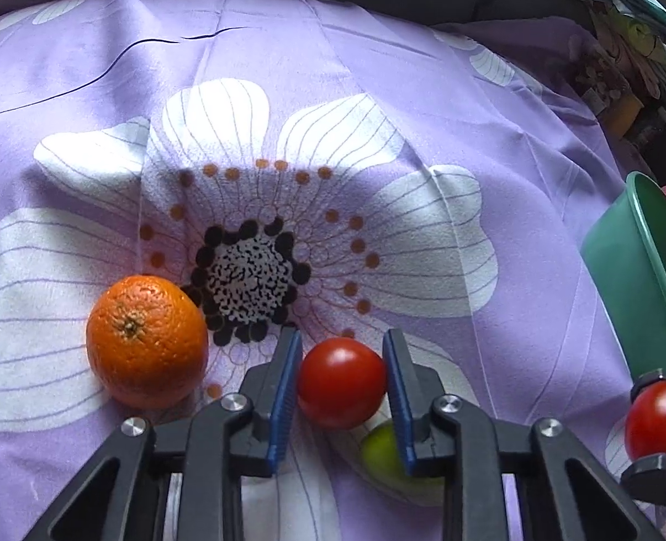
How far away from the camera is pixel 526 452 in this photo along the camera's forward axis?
62 mm

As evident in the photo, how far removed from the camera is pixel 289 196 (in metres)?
0.128

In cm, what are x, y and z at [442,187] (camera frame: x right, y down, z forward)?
(5.1, -3.9, 15.0)

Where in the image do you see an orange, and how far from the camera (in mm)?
[146,341], 83 mm

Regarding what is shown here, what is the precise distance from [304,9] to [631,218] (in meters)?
0.339

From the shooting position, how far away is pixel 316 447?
0.369 ft

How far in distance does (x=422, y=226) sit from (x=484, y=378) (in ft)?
0.245

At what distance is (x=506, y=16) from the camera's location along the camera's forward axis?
1.222 feet

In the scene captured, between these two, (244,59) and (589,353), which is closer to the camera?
(589,353)

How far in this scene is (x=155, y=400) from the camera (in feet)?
0.279

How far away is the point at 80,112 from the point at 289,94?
12.6 cm

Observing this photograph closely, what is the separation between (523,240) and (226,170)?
148mm

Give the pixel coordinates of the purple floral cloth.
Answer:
(401, 75)

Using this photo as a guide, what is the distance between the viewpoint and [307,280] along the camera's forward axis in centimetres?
12.9

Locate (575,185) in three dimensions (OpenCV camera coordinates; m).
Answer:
(0.226, -0.077, 0.250)

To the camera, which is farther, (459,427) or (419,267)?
(419,267)

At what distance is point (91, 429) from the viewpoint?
8.1cm

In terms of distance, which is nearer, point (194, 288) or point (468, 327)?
point (194, 288)

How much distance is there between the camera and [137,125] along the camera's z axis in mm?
125

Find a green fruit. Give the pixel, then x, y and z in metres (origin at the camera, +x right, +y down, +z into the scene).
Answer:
(384,450), at (0.017, 0.062, 0.104)

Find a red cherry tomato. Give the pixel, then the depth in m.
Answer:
(342, 381), 0.100 m
